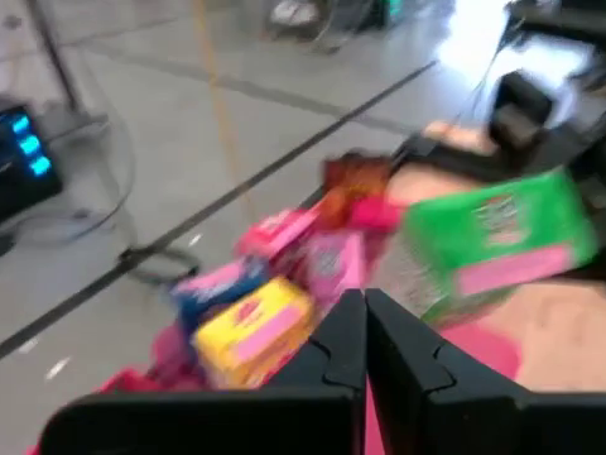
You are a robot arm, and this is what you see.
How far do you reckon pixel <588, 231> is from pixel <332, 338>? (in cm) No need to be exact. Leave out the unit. 17
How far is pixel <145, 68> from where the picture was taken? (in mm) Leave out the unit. 3724
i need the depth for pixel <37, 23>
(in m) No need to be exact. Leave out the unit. 2.42
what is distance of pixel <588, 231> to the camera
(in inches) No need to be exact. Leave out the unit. 7
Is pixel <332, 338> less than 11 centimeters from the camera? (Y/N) Y
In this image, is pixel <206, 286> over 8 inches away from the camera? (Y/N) Y
